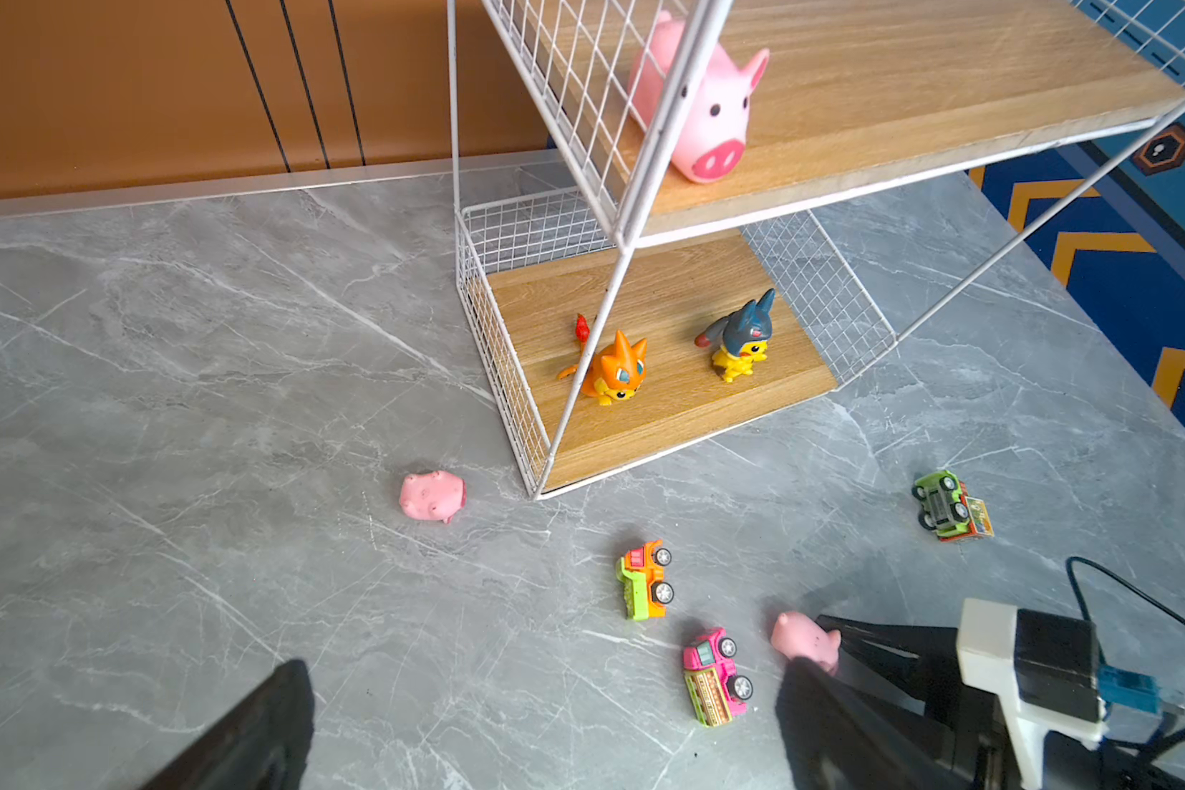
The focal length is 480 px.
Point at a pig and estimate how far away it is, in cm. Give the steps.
Position in the image: (431, 493)
Edge pixels: (401, 491), (466, 499)
Size in the image = sqrt((466 - 401)^2 + (499 - 491)^2) = 65 px
Physical size: about 4.4 cm
Distance = focal length * physical size / size in the image = 480 * 4.4 / 65 = 32.5 cm
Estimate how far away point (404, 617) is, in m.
0.316
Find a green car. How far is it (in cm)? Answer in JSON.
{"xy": [946, 516], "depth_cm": 38.4}
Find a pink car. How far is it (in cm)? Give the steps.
Position in the image: (717, 686)
Edge pixels: (688, 688), (736, 669)
Size in the image = sqrt((736 - 688)^2 + (688 - 669)^2) = 52 px
Physical size: about 3.2 cm
Distance = focal length * physical size / size in the image = 480 * 3.2 / 52 = 29.5 cm
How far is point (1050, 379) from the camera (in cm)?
49.4
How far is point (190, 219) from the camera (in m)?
0.420
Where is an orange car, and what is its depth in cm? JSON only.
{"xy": [650, 594], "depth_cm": 31.9}
